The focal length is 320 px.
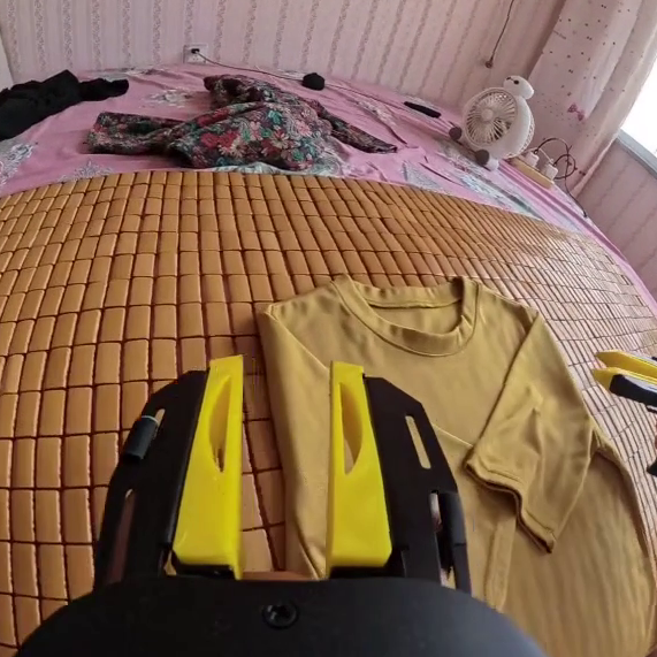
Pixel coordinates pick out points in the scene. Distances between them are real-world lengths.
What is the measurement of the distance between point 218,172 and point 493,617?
0.565m

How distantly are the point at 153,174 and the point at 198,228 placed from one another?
0.528 feet

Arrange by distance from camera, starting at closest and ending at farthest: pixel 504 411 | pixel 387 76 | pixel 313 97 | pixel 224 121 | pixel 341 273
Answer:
pixel 504 411, pixel 341 273, pixel 224 121, pixel 313 97, pixel 387 76

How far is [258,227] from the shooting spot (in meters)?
0.401

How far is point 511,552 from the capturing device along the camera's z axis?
22.4 cm

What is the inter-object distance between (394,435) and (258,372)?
20.0 centimetres

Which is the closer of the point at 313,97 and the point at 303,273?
the point at 303,273

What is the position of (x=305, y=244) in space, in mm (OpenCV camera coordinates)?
(-28, -105, 400)

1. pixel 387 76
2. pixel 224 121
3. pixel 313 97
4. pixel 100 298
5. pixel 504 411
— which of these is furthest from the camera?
pixel 387 76

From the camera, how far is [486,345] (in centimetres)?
37.8

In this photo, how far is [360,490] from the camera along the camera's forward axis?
0.072 metres

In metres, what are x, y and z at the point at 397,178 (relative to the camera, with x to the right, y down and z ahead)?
(0.143, -0.302, 0.618)

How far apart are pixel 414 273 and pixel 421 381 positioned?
0.546 ft

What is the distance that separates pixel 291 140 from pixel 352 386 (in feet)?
1.791

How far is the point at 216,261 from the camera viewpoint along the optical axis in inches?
13.45

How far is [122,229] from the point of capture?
1.101 ft

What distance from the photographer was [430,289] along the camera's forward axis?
40.6cm

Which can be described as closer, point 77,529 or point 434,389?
point 77,529

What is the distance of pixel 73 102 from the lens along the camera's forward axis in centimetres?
62.0

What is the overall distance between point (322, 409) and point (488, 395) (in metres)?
0.193

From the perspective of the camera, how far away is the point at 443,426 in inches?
11.40

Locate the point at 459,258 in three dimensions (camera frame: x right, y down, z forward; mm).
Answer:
(205, -111, 483)
